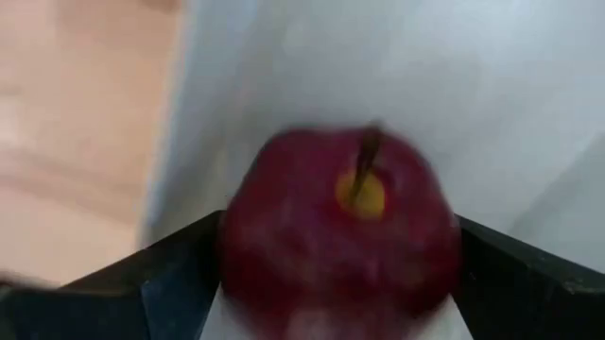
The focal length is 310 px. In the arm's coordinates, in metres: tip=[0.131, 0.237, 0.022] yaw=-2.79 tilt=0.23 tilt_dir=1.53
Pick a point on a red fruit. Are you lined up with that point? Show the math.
Red fruit: pixel (341, 231)
Going straight down, the gripper lands at: (332, 222)
Offset right in the image ~ 0.001 m
Offset up in the image ~ 0.021 m (as if seen from straight overhead; perspective puts the point's pixel below the landing spot)
Image right, in the arm's axes = (cos(yaw), sin(yaw)) = (cos(-2.79), sin(-2.79)) = (-0.939, -0.344)
Image up, in the arm's axes = (-sin(yaw), cos(yaw)) = (0.344, -0.939)
Move = offset right * image right + offset up * image up = 0.001 * (-0.939, -0.344) + 0.021 * (0.344, -0.939) = (0.006, -0.020) m
Goal = tip + move = (0.131, 0.237) + (0.006, -0.020) = (0.137, 0.217) m
Length of the move = sqrt(0.006**2 + (-0.020)**2) = 0.021 m
Lined up (within 0.02 m)? 0.021 >= 0.02, so no
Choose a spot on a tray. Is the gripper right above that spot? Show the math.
Tray: pixel (283, 65)
Going straight down, the gripper lands at: (332, 222)
Offset right in the image ~ -0.022 m
Offset up in the image ~ 0.045 m
Image right, in the arm's axes = (cos(yaw), sin(yaw)) = (cos(-2.79), sin(-2.79)) = (-0.939, -0.344)
Image up, in the arm's axes = (-sin(yaw), cos(yaw)) = (0.344, -0.939)
Move = offset right * image right + offset up * image up = -0.022 * (-0.939, -0.344) + 0.045 * (0.344, -0.939) = (0.036, -0.035) m
Goal = tip + move = (0.131, 0.237) + (0.036, -0.035) = (0.167, 0.202) m
Length of the move = sqrt(0.036**2 + (-0.035)**2) = 0.050 m
Lined up (within 0.02 m)? 0.050 >= 0.02, so no
